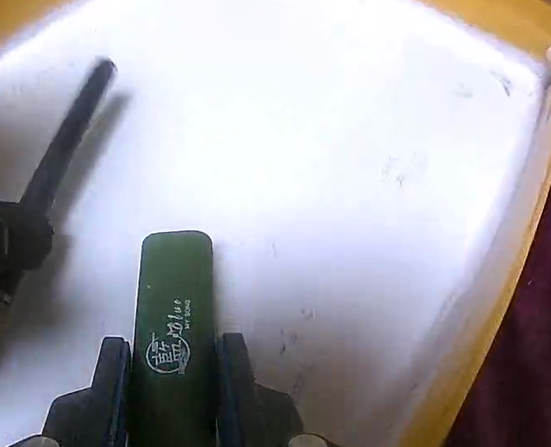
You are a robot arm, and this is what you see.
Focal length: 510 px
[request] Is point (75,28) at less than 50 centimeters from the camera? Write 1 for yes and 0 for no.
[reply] 1
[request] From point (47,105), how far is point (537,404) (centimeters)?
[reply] It comes to 20.0 centimeters.
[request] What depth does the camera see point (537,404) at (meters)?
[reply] Around 0.136 meters.
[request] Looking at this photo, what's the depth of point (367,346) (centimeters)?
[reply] I'd say 13.3 centimeters.
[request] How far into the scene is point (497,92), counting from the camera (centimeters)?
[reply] It's 21.1 centimeters away.
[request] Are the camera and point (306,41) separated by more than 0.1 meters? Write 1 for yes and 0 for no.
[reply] 1
